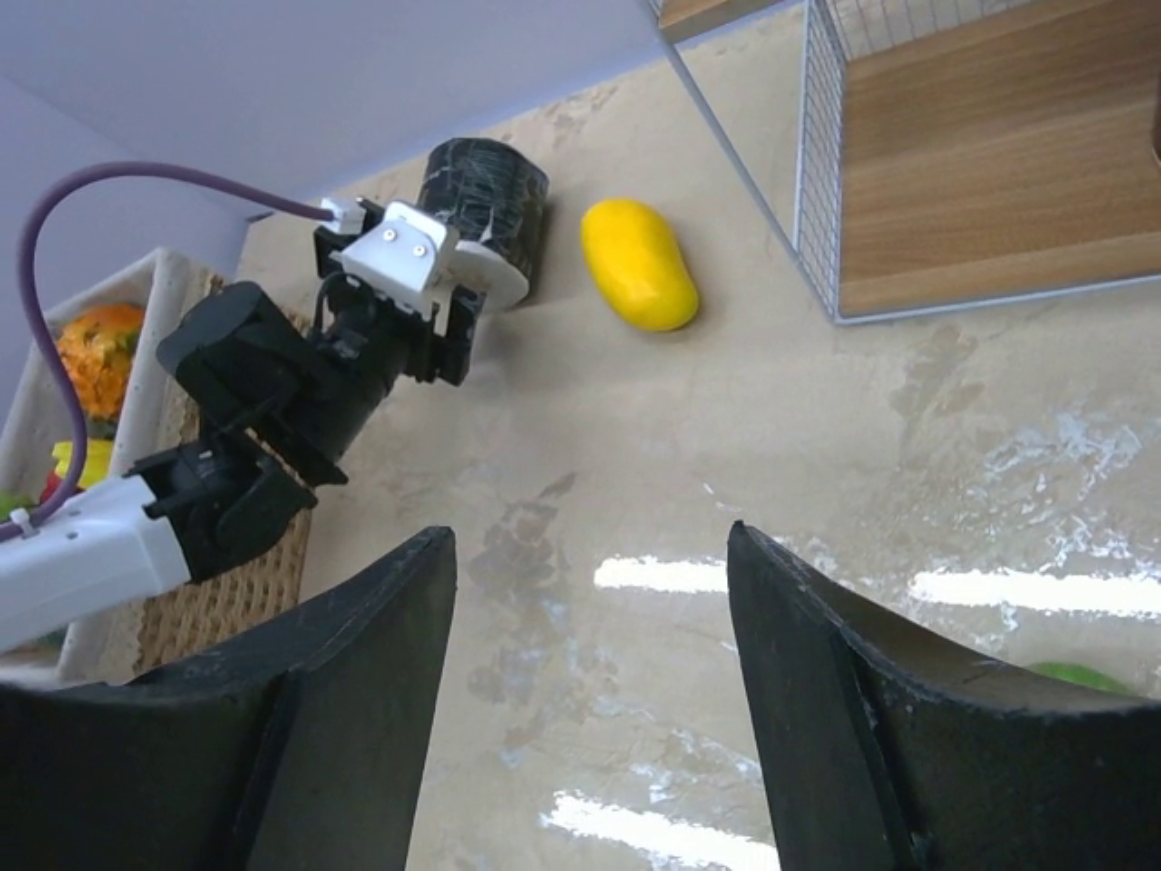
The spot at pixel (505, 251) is 6 centimetres above the table.
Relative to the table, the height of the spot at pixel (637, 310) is 4 centimetres.
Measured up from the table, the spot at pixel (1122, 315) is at 0 centimetres.
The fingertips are 29 centimetres off the table.
